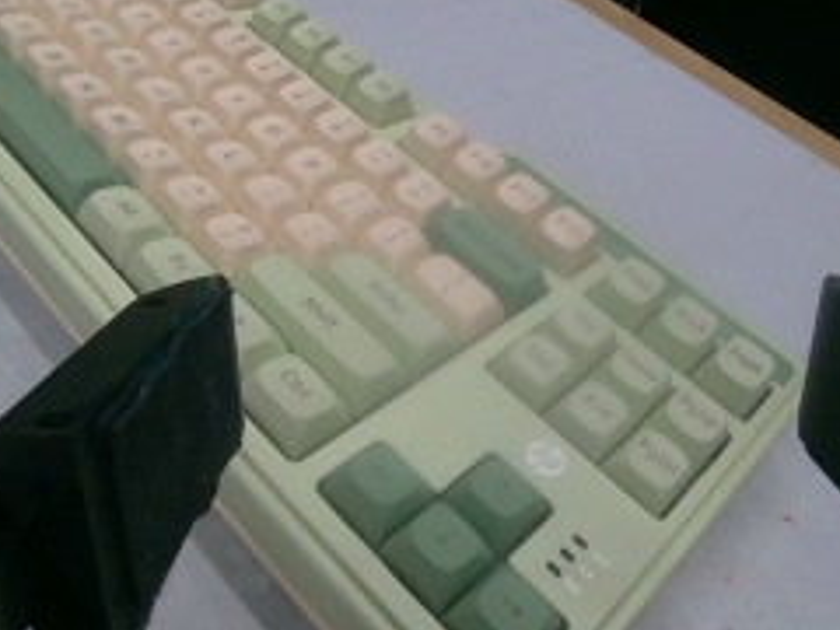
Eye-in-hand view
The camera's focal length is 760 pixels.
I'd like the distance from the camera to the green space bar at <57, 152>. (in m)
About 0.207 m from the camera.
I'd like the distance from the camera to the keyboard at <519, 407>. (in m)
About 0.193 m from the camera.
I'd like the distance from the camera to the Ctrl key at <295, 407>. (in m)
About 0.168 m from the camera.
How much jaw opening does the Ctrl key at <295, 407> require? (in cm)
roughly 2.1 cm
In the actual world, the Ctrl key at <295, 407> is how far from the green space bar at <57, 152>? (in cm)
approx 10.5 cm
